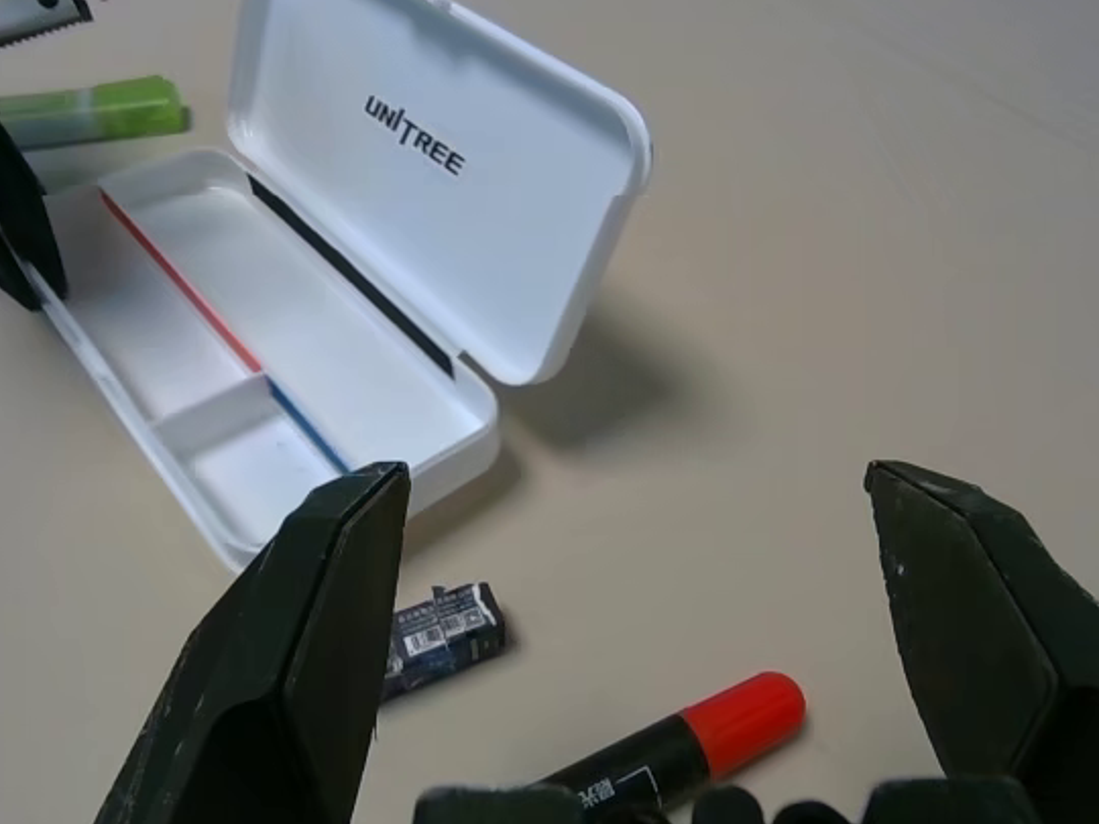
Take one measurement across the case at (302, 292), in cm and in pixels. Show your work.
Physical span ≈ 16.8 cm
Endpoints: (157, 465), (517, 39)
Span in pixels = √((517 - 157)² + (465 - 39)²) = 558 px
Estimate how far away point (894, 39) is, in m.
0.475
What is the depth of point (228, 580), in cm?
22.5
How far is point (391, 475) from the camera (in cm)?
11.2
